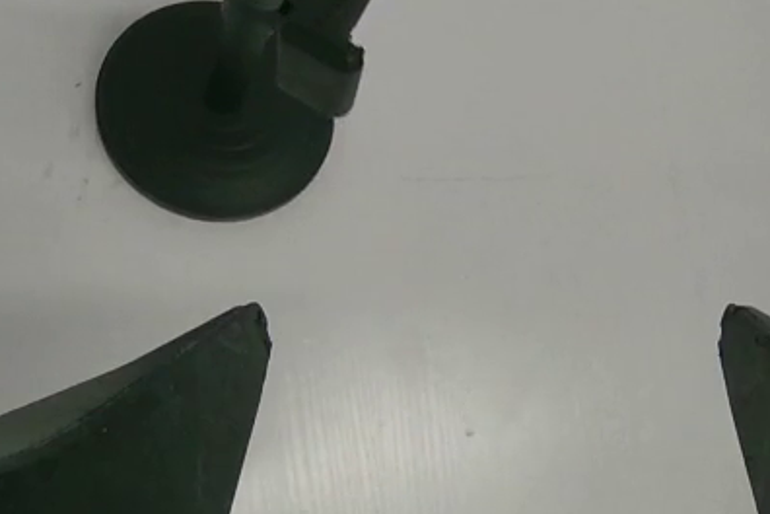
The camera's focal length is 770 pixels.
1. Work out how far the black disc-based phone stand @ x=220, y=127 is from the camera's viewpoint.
36.4cm
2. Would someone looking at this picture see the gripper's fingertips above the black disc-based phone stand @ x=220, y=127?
no
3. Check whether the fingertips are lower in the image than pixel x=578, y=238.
yes
